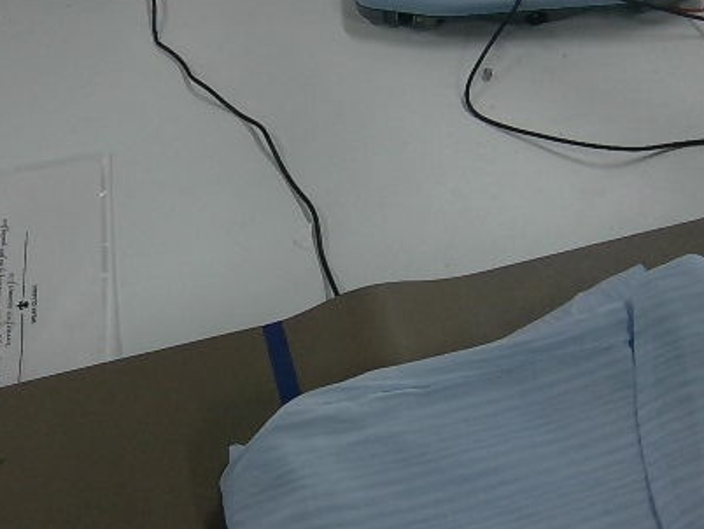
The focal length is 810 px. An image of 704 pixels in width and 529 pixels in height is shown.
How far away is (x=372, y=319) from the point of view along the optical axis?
399 millimetres

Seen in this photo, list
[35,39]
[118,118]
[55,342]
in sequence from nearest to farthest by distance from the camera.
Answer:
1. [55,342]
2. [118,118]
3. [35,39]

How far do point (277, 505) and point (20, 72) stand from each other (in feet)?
1.678

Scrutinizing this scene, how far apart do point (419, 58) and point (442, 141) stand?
0.318 ft

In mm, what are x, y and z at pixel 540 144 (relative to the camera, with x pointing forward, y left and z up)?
(612, -138, 89)

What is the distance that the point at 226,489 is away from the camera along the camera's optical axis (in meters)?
0.326

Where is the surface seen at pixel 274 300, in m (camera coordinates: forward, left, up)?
(0.531, 0.051, -0.023)

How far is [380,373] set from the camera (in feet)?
1.182

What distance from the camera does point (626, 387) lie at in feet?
1.234

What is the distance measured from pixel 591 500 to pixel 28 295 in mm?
375

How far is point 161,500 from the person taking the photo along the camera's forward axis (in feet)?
1.135

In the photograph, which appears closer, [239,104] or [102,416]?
[102,416]

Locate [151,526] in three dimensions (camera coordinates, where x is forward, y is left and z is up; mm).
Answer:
(339, 84, -110)

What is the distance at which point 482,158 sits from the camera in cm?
60.5

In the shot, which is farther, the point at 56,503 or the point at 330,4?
the point at 330,4

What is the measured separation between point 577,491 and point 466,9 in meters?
0.445

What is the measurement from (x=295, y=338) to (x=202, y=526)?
98 millimetres

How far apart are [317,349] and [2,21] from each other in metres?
0.520

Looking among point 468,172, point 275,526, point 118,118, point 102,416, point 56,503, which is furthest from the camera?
point 118,118

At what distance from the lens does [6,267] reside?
0.549 metres

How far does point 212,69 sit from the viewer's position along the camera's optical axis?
2.217 ft

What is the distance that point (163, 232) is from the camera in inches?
22.36
